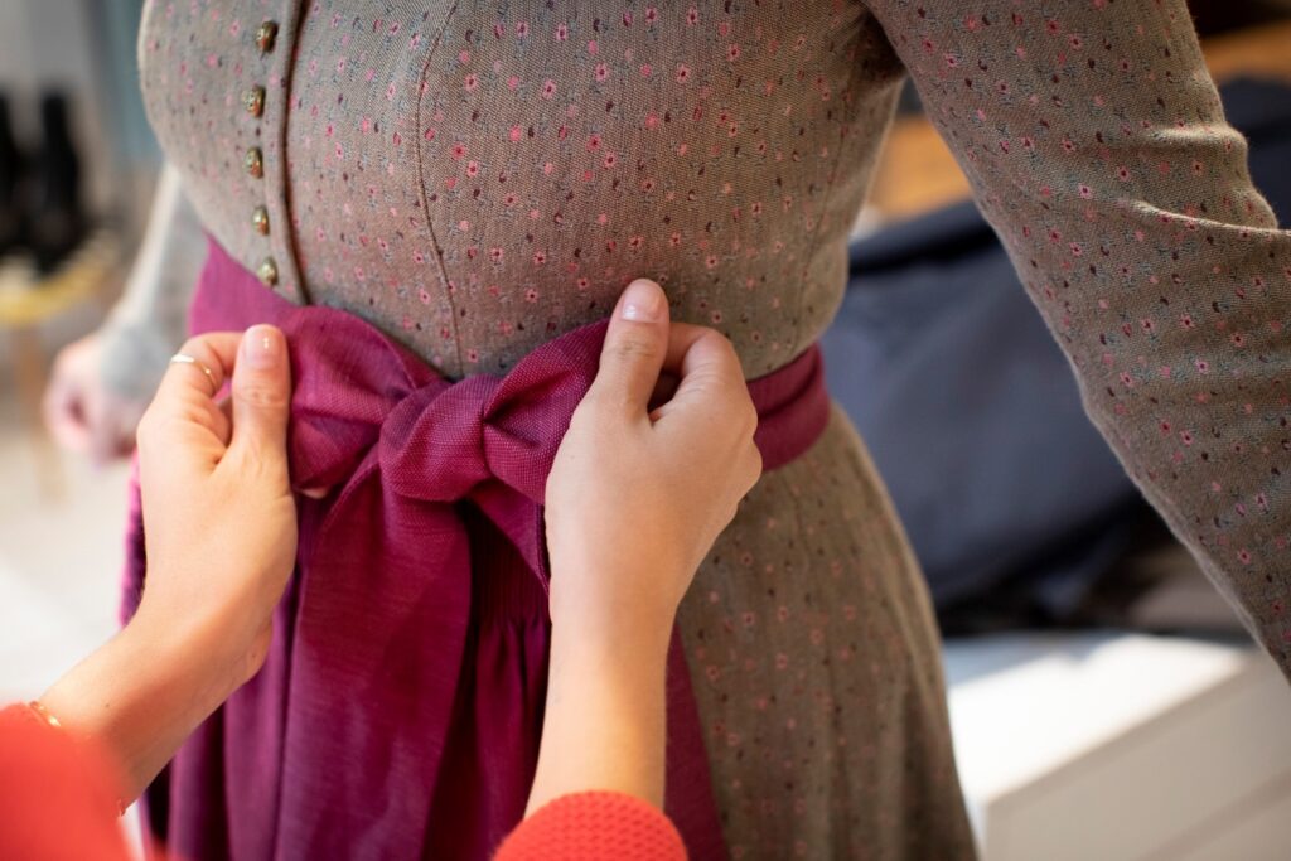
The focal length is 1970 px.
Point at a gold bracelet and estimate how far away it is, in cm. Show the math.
Position in the image: (59, 729)
Opposite edges: (33, 700), (124, 814)
Size in the image = √((124 − 33)² + (814 − 700)²) = 146 px
Actual size ≈ 5.8 cm
Distance from the camera = focal length × actual size ÷ size in the image = 1970 × 5.8 ÷ 146 = 78.3 cm
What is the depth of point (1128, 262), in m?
0.84
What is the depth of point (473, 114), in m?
0.84
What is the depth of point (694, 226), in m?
0.87
